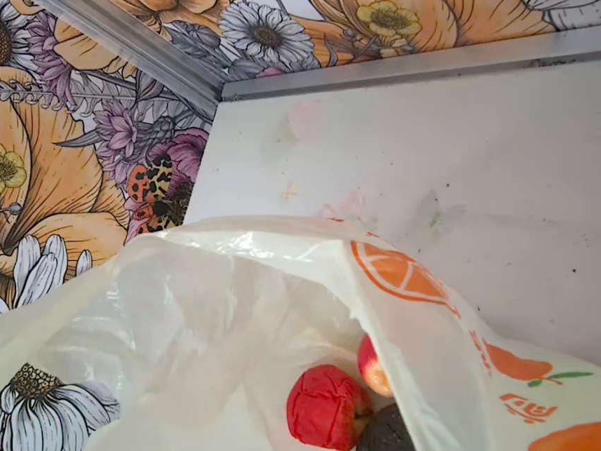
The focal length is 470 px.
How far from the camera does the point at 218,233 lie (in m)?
0.24

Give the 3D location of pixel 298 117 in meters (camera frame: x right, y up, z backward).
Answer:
(-0.007, 0.125, -0.612)

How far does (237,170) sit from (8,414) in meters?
0.45

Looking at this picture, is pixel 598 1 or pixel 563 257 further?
pixel 598 1

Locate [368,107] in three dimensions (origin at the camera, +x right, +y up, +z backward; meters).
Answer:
(0.071, 0.119, -0.544)

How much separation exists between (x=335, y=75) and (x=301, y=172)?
4.93 inches

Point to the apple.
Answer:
(324, 407)

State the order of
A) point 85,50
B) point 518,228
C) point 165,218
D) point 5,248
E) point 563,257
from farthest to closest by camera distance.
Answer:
point 165,218 → point 85,50 → point 5,248 → point 518,228 → point 563,257

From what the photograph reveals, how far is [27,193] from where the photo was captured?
0.60 meters

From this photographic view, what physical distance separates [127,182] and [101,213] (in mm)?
62

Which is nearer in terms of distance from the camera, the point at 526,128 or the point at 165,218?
the point at 526,128

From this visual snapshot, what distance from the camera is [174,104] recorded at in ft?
2.47

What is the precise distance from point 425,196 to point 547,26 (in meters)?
0.17

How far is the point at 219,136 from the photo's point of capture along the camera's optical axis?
28.01 inches

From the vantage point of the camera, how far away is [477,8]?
1.487 ft

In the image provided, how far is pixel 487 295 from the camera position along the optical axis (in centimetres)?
40.1

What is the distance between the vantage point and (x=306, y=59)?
63.2cm

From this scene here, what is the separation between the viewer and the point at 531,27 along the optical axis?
458 millimetres
